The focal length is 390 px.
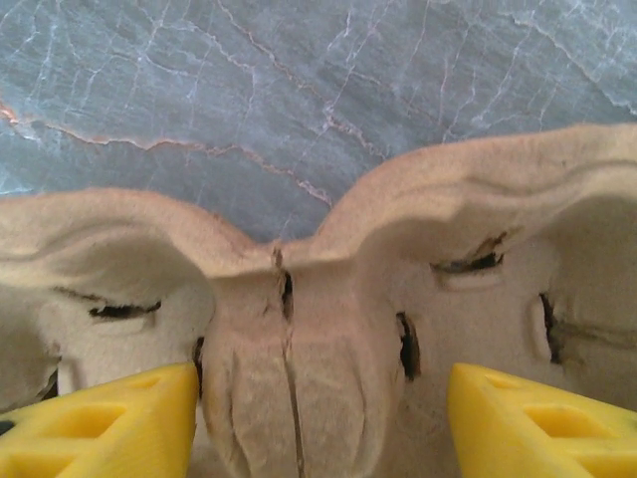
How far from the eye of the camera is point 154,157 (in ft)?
0.479

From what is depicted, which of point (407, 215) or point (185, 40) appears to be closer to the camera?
point (407, 215)

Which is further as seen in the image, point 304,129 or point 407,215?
point 304,129

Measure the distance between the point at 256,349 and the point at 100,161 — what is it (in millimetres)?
109

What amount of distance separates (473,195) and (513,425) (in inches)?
1.79

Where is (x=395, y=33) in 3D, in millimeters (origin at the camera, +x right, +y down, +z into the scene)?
(28, -78, 150)

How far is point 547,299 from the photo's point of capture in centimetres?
11.7

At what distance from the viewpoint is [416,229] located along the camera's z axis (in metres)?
0.089

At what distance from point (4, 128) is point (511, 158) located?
17.4cm

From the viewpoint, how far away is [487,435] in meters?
0.072

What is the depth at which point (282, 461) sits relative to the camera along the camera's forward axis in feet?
0.261

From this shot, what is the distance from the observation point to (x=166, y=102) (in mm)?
147

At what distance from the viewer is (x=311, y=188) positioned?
0.147 m

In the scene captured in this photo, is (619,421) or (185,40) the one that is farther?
(185,40)

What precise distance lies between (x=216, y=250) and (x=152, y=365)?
0.055 meters

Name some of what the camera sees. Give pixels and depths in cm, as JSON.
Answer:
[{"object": "cardboard carrier", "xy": [300, 270], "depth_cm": 8.3}]

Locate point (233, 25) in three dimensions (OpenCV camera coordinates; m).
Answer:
(-0.034, -0.081, 0.149)

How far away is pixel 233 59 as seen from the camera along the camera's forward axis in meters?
0.148
